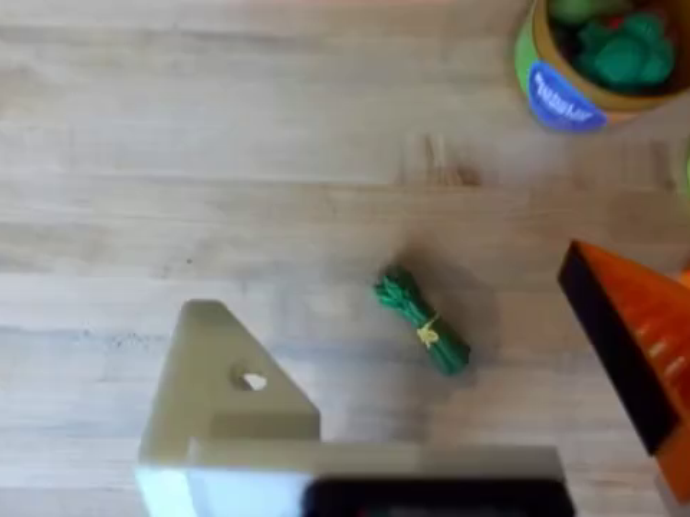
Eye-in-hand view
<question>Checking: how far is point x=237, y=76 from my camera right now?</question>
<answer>0.491 m, roughly.</answer>
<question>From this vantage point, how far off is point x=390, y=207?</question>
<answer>0.473 m, roughly.</answer>
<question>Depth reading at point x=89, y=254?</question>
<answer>The depth is 0.453 m.</answer>
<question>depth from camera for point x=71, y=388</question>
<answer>It's 0.434 m away.</answer>
